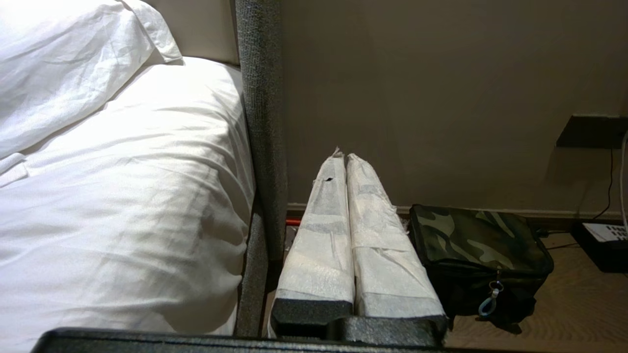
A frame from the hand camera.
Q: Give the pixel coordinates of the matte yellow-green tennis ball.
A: No matte yellow-green tennis ball in view, so I can't say.
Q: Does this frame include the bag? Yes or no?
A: yes
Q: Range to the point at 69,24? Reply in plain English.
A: The camera sees the point at 69,24 at a depth of 410 millimeters.
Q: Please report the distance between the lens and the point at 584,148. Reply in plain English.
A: The camera sees the point at 584,148 at a depth of 857 millimeters.
